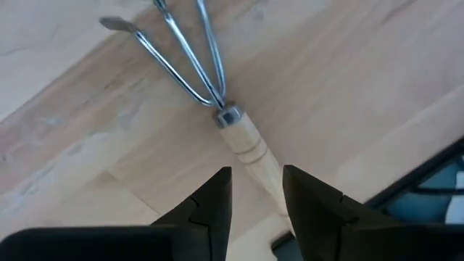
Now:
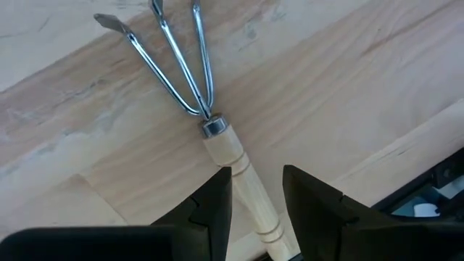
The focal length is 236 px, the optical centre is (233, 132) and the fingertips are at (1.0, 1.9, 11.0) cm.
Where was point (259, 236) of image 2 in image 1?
[281, 217]
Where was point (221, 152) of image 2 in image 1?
[237, 141]
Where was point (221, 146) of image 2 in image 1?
[237, 135]
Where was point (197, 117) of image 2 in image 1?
[211, 108]
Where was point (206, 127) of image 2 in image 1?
[222, 117]
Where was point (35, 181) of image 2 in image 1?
[69, 180]
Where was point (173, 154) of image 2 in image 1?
[192, 144]
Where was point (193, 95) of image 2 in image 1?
[205, 85]
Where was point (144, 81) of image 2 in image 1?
[155, 77]
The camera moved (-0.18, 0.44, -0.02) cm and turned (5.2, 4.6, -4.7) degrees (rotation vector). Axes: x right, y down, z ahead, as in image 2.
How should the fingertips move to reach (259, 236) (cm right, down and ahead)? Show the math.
Match in image 1: (281, 217)
Lens distortion: small
Corrected for the turn = (281, 217) rotated by (-5.2, -4.6, 4.7) degrees = (255, 244)
Parallax in y = 244 − 236 = 8 px, too small to triangulate
Depth by eye ≈ 14.3 cm
Right of the camera = (x − centre x) × depth ÷ focal length = (259 − 233) × 14.3 ÷ 236 = 1.6 cm
Down from the camera = (y − centre y) × depth ÷ focal length = (236 − 132) × 14.3 ÷ 236 = 6.3 cm
Offset = (right, down, depth) − fingertips = (1.6, 6.3, 14.3) − (1.0, 1.9, 11.0) = (0.6, 4.4, 3.3) cm
Would the fingertips close on that exact spot? no
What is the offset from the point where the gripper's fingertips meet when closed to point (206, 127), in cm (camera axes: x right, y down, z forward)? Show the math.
Match in image 1: (222, 117)
Lens distortion: small
Corrected for the turn = (222, 117) rotated by (-5.2, -4.6, 4.7) degrees = (203, 137)
Parallax in y = 137 − 127 = 10 px
Pixels from centre = 137 − 132 = 5 px
Depth = (focal length × move down − pixels from centre × move ahead) ÷ parallax = (236 × 0.44 − 5 × (-0.02)) ÷ 10 = (103.84 − (-0.1)) ÷ 10 = 103.94 ÷ 10 = 10.4 cm
Right of the camera = (x − centre x) × depth ÷ focal length = (206 − 233) × 10.4 ÷ 236 = -1.2 cm
Down from the camera = (y − centre y) × depth ÷ focal length = (127 − 132) × 10.4 ÷ 236 = -0.2 cm
Offset = (right, down, depth) − fingertips = (-1.2, -0.2, 10.4) − (1.0, 1.9, 11.0) = (-2.2, -2.1, -0.6) cm
Would the fingertips close on that exact spot? no
